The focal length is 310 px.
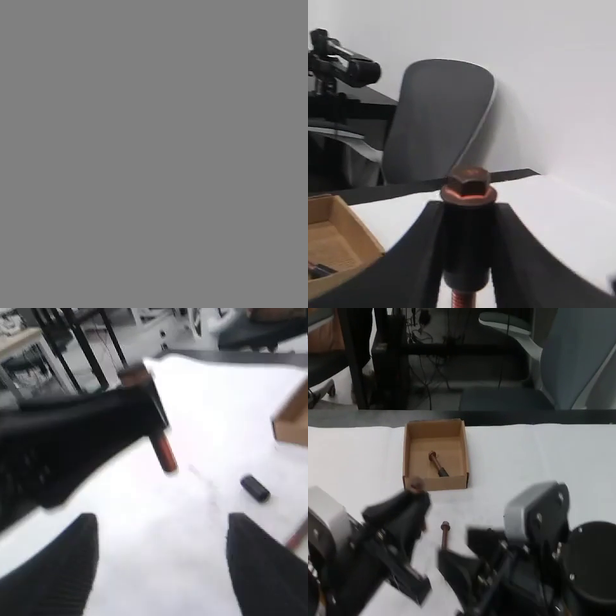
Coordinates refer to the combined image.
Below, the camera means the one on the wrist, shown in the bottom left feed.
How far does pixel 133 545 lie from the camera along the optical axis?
1.206 ft

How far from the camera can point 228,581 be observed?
297 mm

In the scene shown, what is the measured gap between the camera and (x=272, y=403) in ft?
1.575

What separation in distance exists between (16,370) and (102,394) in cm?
273.9

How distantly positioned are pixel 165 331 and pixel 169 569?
10.963 ft

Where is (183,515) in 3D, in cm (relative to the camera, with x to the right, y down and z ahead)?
(3.5, 6.2, 37.5)

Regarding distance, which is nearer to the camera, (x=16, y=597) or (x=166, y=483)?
(x=16, y=597)

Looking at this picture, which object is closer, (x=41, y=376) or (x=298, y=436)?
(x=298, y=436)

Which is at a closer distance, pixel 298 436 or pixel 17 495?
pixel 17 495

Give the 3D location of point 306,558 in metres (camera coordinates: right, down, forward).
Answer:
(0.137, 0.087, 0.287)

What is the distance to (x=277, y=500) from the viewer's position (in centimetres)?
34.3

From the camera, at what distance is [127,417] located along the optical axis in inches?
5.93

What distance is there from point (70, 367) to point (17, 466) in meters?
3.275

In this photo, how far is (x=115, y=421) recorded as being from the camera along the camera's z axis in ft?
0.494

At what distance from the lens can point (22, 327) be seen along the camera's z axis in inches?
71.74

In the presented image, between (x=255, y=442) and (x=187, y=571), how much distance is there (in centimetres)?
20.1

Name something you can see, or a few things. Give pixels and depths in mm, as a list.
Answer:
- loose black sleeve (254, 488): 348 mm
- cardboard box (306, 433): 369 mm
- loose bolt (306, 523): 302 mm

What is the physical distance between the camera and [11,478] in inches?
5.64
